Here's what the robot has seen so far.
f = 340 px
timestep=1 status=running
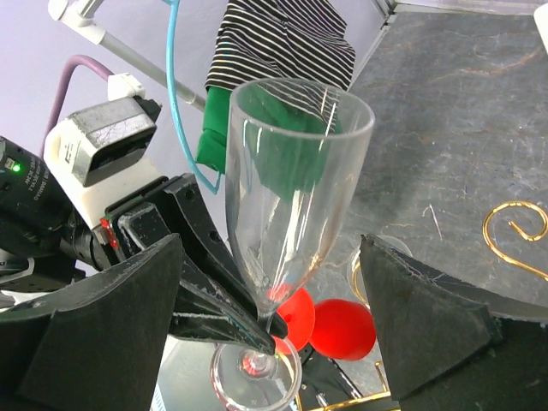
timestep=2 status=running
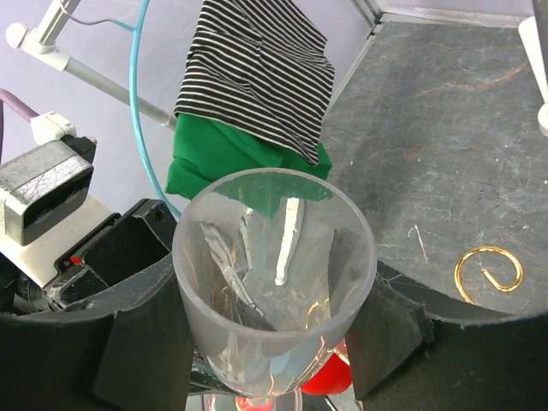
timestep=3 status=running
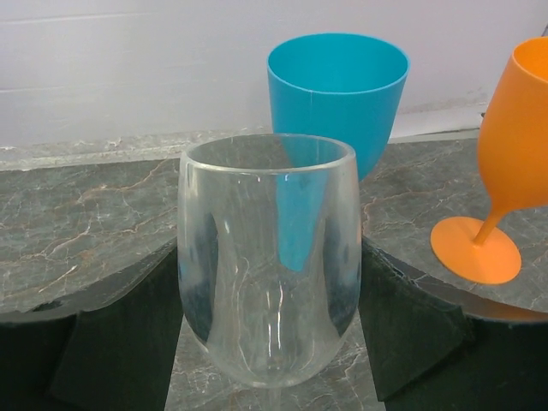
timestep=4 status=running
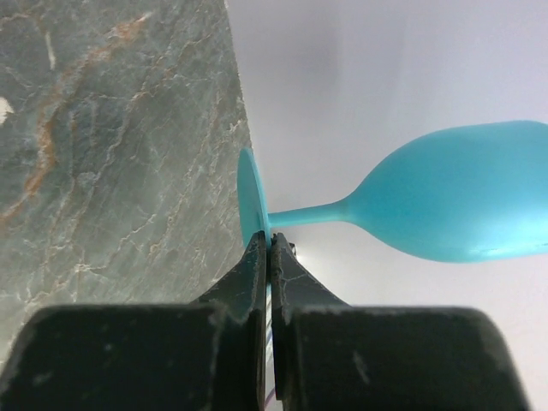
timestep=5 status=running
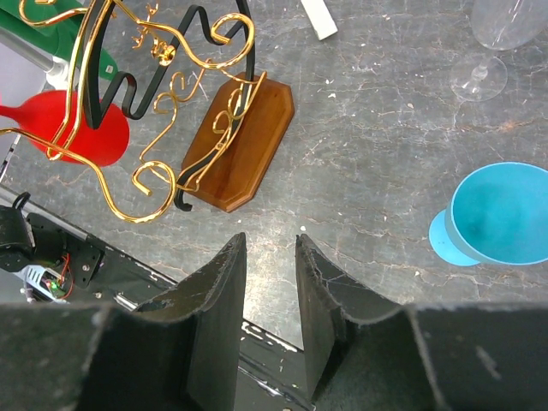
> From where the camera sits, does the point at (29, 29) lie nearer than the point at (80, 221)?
yes
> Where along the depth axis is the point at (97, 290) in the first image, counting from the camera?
8.6 centimeters
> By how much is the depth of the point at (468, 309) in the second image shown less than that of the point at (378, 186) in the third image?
28.7 centimeters
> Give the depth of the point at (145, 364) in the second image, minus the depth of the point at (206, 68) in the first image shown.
-62.4 centimeters
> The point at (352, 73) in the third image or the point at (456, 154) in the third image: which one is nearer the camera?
the point at (352, 73) in the third image
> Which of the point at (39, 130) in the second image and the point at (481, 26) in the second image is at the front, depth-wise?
the point at (39, 130) in the second image
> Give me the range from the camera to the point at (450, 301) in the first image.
7.7 centimeters
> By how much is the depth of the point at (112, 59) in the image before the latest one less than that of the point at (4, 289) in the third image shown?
10.2 centimeters
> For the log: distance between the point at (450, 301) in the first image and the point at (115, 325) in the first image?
8.4 centimeters
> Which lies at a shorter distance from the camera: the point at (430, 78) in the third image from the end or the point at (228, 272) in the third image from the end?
the point at (228, 272) in the third image from the end
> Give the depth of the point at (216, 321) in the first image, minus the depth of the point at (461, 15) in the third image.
-13.5 centimeters
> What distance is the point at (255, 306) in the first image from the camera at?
21.2 centimeters
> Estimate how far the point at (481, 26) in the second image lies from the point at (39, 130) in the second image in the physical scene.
71.9 centimeters
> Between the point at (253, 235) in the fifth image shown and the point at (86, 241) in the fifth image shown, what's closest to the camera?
the point at (253, 235) in the fifth image shown
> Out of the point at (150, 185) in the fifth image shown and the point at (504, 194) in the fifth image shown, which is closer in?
the point at (504, 194) in the fifth image shown
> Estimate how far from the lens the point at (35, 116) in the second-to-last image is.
14.4 centimeters
